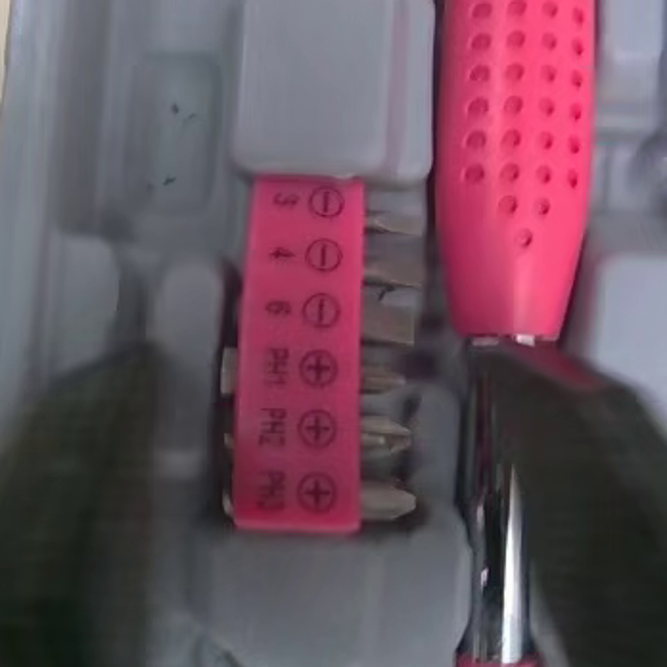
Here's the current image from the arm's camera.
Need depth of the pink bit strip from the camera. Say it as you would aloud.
ninety-eight millimetres

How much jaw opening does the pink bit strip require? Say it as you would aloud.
sixteen millimetres

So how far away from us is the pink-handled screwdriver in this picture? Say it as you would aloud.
one hundred one millimetres

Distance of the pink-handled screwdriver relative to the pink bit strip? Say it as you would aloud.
forty-eight millimetres

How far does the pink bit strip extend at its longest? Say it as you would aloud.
forty-six millimetres

